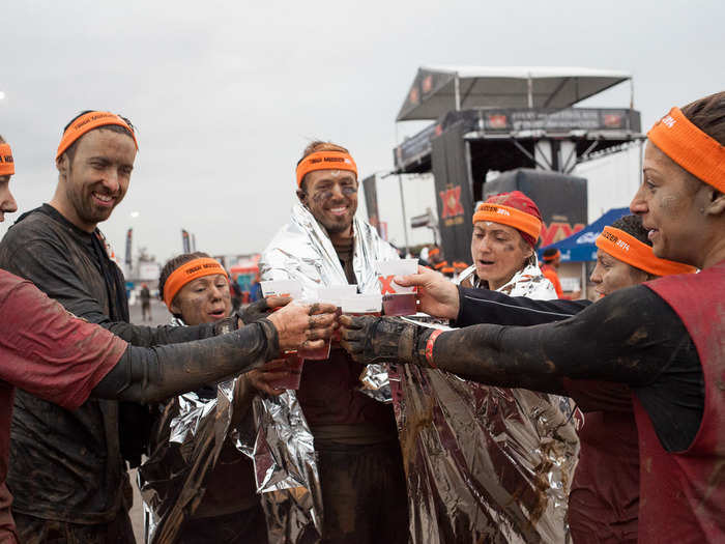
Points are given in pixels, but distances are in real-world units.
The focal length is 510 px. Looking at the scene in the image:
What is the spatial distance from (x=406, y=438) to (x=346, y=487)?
0.36 m

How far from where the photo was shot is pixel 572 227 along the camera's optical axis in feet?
58.8

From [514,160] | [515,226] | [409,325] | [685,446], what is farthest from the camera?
[514,160]

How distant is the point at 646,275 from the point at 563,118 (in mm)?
23417

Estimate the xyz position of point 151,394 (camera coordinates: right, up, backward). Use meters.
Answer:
(-0.66, -0.38, -1.59)

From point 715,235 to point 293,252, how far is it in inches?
66.1

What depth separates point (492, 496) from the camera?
7.61ft

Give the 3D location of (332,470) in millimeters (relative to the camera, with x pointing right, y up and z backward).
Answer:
(-138, -927, -2357)

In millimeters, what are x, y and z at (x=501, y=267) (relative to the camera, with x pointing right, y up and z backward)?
(785, 23, -2850)

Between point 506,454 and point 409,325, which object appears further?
point 506,454

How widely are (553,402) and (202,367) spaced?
4.93 feet

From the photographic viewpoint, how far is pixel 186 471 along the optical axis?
2336 mm

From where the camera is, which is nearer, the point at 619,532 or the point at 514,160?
the point at 619,532

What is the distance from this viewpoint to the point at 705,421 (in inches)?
43.1

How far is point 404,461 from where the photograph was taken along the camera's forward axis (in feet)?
7.70

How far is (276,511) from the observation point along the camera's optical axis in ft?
7.66

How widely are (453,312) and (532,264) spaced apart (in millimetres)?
880

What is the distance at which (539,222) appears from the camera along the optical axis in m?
2.90

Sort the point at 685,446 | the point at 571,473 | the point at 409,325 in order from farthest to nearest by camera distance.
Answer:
the point at 571,473, the point at 409,325, the point at 685,446

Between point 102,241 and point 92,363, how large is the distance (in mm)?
1067

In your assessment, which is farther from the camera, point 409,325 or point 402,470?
point 402,470

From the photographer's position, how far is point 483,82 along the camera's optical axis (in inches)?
1026

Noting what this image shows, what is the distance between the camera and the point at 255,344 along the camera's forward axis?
179cm
